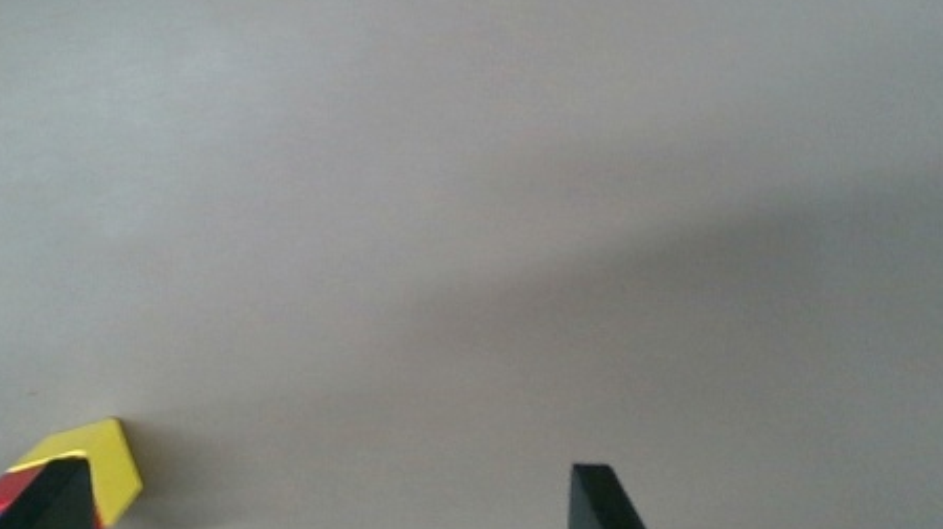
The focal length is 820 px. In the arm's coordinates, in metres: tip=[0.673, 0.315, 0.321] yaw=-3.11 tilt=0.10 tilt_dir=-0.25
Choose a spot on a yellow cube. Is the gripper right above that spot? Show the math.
Yellow cube: pixel (116, 481)
Spot straight below the gripper: (422, 242)
Gap right in the picture ≈ -0.184 m
Gap up in the picture ≈ -0.141 m
Picture right, in the arm's axes = (cos(yaw), sin(yaw)) = (cos(-3.11), sin(-3.11)) = (-1.000, -0.032)
Picture up, in the arm's axes = (-sin(yaw), cos(yaw)) = (0.032, -1.000)
Move = gap right × picture right + gap up × picture up = -0.184 × (-1.000, -0.032) + (-0.141) × (0.032, -1.000) = (0.179, 0.147) m
Target = tip + move = (0.673, 0.315) + (0.179, 0.147) = (0.852, 0.462) m
Distance to move = √(0.179² + 0.147²) = 0.232 m
Lined up (within 0.02 m)? 0.232 ≥ 0.02, so no
